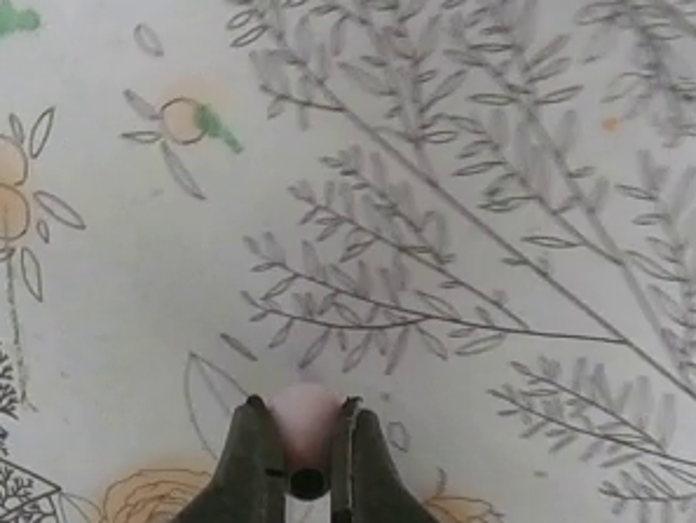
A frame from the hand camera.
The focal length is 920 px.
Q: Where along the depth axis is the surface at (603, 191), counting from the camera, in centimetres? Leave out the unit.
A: 15.2
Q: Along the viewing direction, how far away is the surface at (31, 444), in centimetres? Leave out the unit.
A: 18.7
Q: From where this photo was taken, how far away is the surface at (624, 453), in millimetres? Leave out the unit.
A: 164
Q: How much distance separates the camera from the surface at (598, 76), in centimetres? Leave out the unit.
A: 14.7
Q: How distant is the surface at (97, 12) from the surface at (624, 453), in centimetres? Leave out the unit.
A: 12.0
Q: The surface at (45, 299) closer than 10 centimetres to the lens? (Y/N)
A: N.
